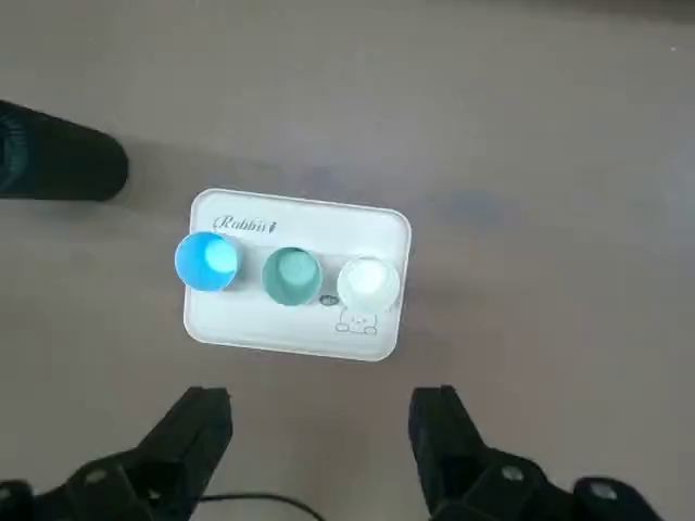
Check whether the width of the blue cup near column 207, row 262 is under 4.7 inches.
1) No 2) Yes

2

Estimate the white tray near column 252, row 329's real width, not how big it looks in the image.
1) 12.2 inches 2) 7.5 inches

1

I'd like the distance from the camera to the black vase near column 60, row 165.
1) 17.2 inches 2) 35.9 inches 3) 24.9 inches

1

